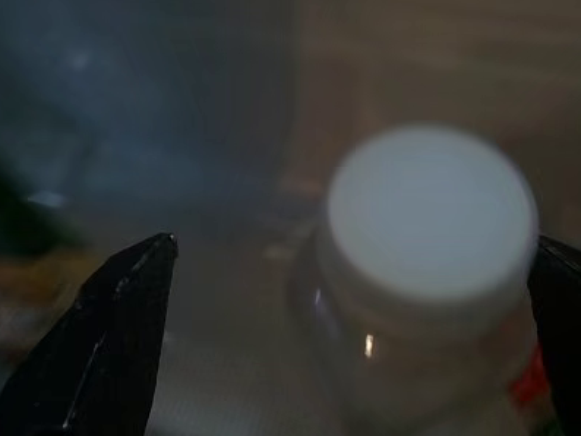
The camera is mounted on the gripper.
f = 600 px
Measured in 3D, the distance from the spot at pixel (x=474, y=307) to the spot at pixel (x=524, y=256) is 1.2 cm.
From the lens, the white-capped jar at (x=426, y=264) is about 9.4 cm away.
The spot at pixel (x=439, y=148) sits 10.6 cm from the camera.
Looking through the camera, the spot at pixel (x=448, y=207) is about 10.0 cm away.
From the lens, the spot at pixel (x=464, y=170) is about 10.4 cm away.
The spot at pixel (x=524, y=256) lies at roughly 9.5 cm from the camera.
